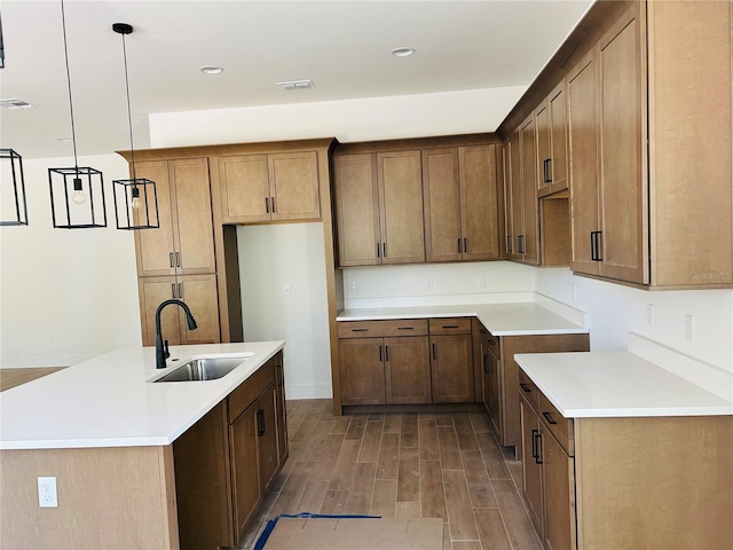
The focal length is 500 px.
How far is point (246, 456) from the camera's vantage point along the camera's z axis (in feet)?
8.66

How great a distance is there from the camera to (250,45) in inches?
126

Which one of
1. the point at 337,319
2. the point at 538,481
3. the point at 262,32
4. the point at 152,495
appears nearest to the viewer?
the point at 152,495

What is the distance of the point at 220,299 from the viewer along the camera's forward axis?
4434 millimetres

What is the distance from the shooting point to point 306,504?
3.02 metres

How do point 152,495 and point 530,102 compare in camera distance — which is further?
point 530,102

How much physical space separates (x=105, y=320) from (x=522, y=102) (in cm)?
586

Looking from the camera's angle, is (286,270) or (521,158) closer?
(521,158)

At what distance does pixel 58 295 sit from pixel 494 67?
6143 millimetres

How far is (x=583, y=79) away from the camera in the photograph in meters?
2.34

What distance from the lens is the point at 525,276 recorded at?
4.79 metres

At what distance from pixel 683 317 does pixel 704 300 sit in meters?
0.18

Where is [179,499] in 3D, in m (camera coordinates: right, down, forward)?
(-0.92, 1.10, 2.45)

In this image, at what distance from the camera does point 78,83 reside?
3.74 meters

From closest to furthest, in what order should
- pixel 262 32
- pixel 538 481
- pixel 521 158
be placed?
pixel 538 481, pixel 262 32, pixel 521 158

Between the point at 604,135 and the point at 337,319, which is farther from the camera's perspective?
the point at 337,319

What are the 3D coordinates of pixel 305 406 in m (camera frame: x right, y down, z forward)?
(-0.60, 1.29, 4.92)

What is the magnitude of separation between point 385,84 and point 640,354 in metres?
2.85

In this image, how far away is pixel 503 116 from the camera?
4.51 meters

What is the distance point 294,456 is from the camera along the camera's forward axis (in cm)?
375

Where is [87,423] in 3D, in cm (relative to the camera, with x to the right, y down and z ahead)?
(-105, 56, 189)

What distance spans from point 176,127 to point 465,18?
9.66 feet

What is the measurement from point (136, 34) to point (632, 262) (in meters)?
2.97
